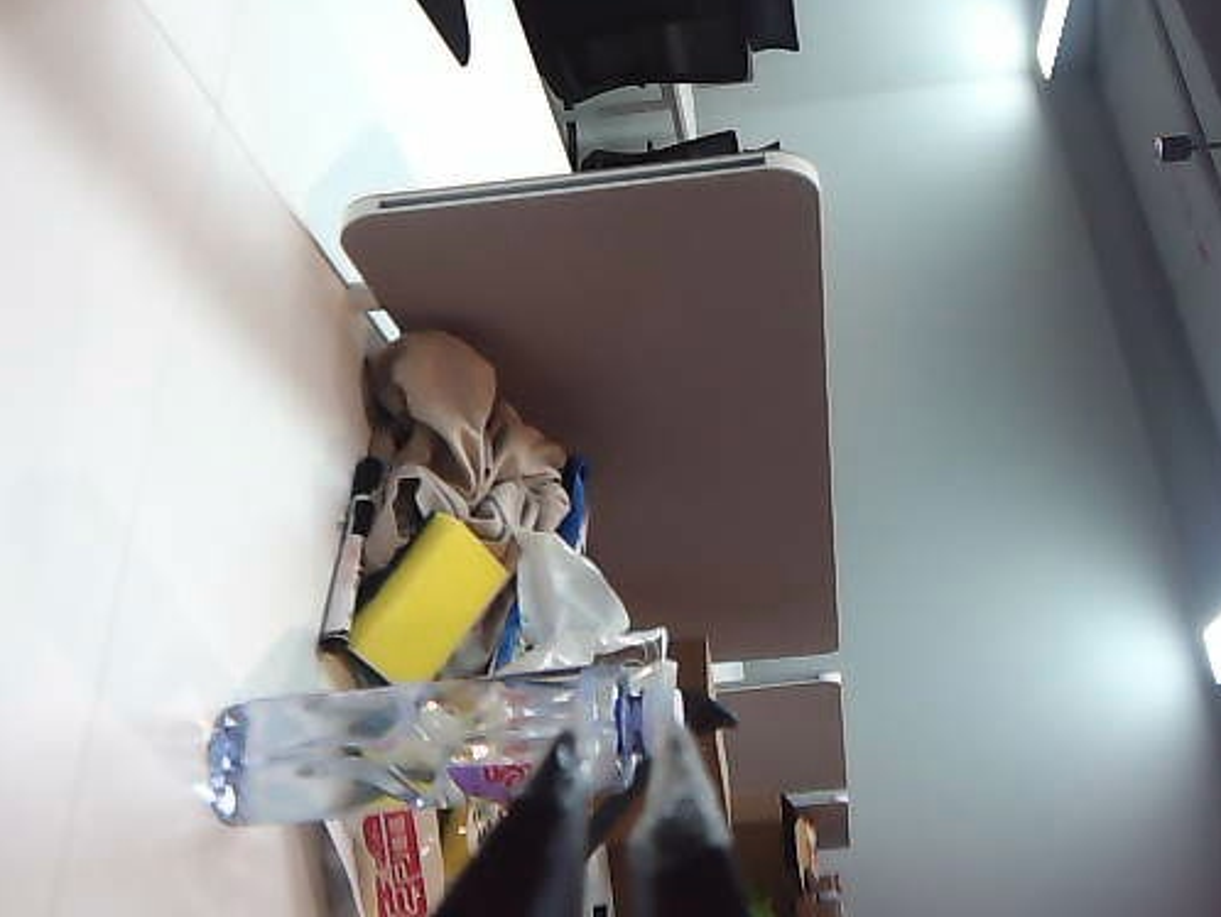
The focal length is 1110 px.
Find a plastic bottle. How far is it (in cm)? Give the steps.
Position in the image: (295, 758)
Edge pixels: (209, 767), (665, 721)
Span in the image = sqrt((665 - 209)^2 + (767 - 721)^2) = 458 px
True span ≈ 22.9 cm
Distance from the camera = focal length * true span / span in the image = 1110 * 22.9 / 458 = 55.5 cm
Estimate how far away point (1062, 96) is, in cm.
607.7
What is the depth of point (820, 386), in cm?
94.9
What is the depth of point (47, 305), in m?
0.468
